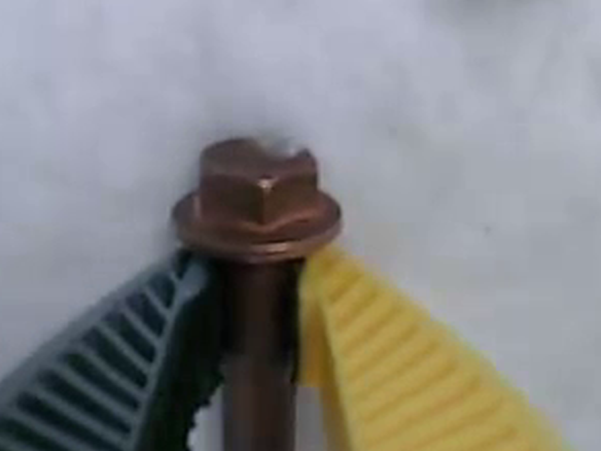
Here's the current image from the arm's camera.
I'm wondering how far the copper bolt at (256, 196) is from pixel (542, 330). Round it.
4 centimetres

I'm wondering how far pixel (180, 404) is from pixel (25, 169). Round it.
4 centimetres

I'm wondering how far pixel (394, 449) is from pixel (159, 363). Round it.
3 centimetres

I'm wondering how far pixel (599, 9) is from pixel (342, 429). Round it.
6 centimetres

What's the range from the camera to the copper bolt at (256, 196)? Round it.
11 centimetres

